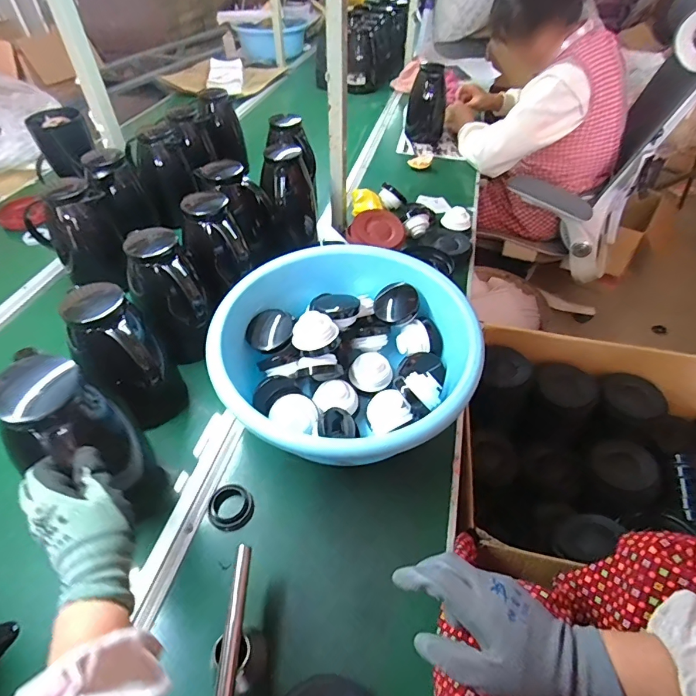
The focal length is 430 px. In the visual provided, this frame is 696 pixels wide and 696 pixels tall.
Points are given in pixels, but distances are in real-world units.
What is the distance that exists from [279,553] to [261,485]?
0.305 ft

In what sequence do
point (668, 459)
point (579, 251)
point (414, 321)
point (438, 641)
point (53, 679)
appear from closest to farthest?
point (53, 679)
point (438, 641)
point (414, 321)
point (668, 459)
point (579, 251)

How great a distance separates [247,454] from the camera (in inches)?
24.53

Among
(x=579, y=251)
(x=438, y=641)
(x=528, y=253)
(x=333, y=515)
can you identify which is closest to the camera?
(x=438, y=641)

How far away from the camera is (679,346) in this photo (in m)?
2.20

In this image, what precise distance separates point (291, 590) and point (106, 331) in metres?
0.39

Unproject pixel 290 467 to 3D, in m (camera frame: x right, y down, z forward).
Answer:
(-0.084, 0.175, 0.628)

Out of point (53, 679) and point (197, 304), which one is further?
point (197, 304)

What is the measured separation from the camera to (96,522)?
0.36 meters

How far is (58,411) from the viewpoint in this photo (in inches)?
16.04

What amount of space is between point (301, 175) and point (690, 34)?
1133 millimetres

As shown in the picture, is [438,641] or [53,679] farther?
[438,641]

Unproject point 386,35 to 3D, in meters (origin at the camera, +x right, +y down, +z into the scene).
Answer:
(0.158, -1.289, 1.772)

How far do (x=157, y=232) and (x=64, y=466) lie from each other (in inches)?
15.90

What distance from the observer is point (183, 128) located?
100.8 centimetres

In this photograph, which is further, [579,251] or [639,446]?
[579,251]

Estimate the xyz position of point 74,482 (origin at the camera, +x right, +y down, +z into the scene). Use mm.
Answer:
(-245, 120, 385)

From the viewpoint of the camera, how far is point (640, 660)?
1.082 ft

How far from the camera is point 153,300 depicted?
2.249 feet

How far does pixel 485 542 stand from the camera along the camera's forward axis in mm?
579

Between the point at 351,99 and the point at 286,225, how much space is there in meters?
0.94

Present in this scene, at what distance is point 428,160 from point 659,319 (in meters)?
1.63

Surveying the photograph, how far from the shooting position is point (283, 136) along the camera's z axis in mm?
968
